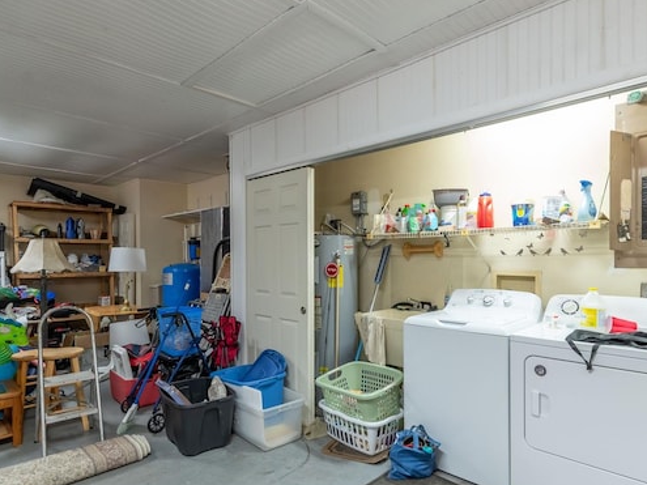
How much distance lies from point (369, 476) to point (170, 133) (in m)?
3.49

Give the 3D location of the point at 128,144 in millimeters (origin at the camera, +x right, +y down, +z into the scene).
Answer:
(-2140, -1073, 4310)

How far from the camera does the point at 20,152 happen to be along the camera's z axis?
4493 mm

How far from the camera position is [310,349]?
3.17 metres

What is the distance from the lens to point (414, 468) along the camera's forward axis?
96.0 inches

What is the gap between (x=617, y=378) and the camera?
1942 millimetres

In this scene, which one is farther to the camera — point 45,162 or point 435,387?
point 45,162

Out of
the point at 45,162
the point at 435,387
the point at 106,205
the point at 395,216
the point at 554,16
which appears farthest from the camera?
the point at 106,205

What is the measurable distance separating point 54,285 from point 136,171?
2.24 m

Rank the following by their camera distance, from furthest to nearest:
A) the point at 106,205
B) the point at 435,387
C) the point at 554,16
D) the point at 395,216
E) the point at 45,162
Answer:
1. the point at 106,205
2. the point at 45,162
3. the point at 395,216
4. the point at 435,387
5. the point at 554,16

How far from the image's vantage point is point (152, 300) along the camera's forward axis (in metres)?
6.21

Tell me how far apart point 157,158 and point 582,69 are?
446 cm

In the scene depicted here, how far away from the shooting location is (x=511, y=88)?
7.14 ft

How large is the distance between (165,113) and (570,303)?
3377mm

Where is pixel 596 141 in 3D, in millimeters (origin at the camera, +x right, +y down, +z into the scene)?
(1824, -672, 2778)

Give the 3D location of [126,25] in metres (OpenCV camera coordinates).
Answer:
(-1.05, -1.15, 2.11)

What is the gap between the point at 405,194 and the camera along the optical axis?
3.91m

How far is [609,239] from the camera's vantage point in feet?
8.70

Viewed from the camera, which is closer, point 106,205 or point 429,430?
point 429,430

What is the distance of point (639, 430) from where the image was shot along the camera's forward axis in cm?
188

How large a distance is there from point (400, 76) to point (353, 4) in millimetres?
739

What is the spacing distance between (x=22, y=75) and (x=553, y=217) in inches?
146

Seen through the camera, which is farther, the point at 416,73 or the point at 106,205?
the point at 106,205
